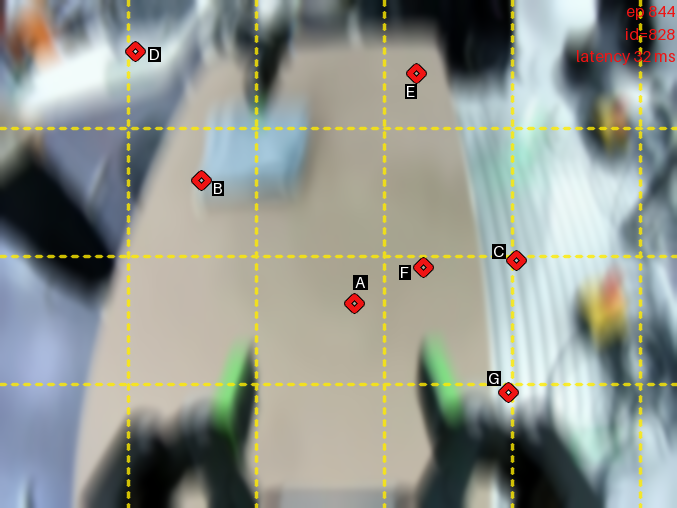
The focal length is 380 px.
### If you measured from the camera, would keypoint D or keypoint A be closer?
Keypoint A.

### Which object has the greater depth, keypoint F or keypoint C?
Keypoint C.

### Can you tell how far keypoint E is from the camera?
About 74.2 cm.

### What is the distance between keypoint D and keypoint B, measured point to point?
About 67.2 cm.

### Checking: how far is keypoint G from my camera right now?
About 56.0 cm.

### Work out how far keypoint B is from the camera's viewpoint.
About 64.3 cm.

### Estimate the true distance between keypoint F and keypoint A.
About 11.0 cm.

